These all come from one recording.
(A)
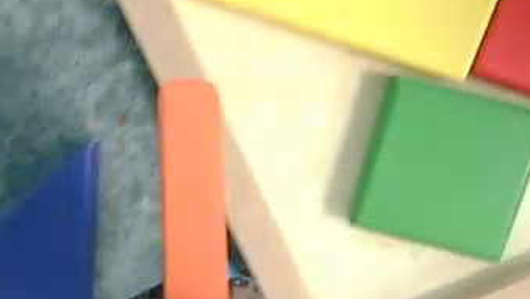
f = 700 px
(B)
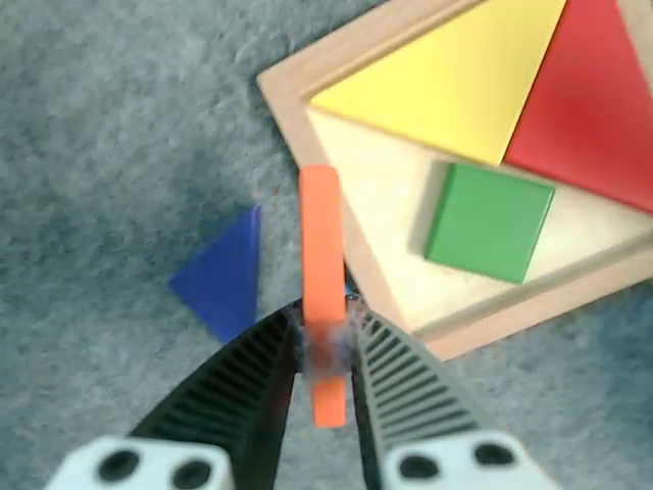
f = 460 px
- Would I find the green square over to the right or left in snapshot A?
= right
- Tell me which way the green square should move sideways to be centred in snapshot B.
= left
